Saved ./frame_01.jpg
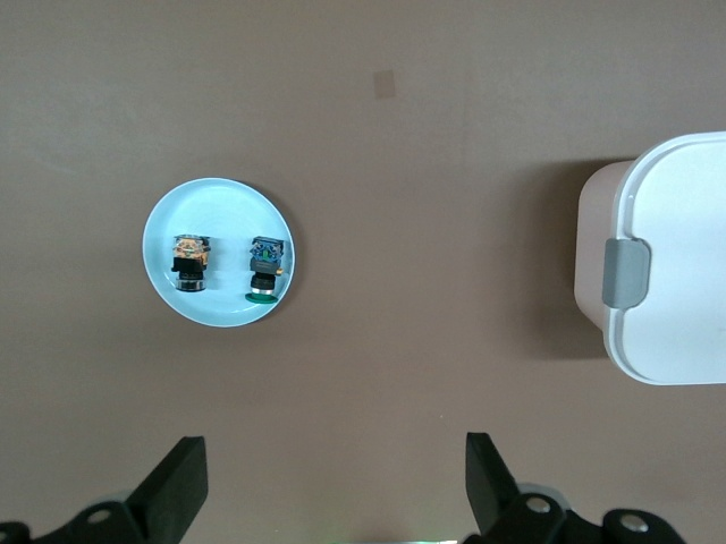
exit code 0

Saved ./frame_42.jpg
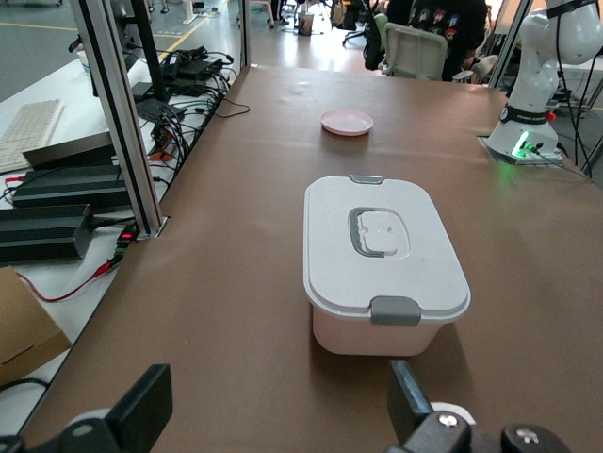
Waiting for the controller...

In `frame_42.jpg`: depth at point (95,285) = 666 mm.
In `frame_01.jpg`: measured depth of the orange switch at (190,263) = 521 mm.
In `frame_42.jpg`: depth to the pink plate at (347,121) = 1262 mm.
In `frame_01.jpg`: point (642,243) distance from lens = 385 mm.
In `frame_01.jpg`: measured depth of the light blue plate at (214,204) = 533 mm.
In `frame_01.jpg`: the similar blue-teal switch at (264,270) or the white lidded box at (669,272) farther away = The similar blue-teal switch.
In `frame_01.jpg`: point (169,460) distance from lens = 130 mm.
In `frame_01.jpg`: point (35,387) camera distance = 593 mm.
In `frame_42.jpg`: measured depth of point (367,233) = 581 mm.
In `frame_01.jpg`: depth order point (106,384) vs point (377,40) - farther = Point (106,384).
